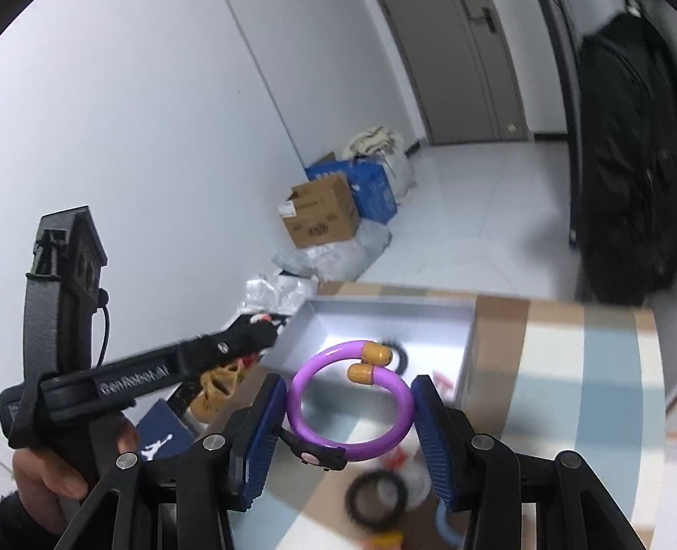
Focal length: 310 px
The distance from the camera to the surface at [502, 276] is 92.0cm.
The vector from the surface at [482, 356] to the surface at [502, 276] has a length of 77.2cm.
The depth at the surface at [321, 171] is 136.5cm.
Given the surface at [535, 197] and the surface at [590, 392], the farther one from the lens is the surface at [535, 197].
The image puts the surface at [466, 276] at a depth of 98.8cm.
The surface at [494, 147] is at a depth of 192.7cm.
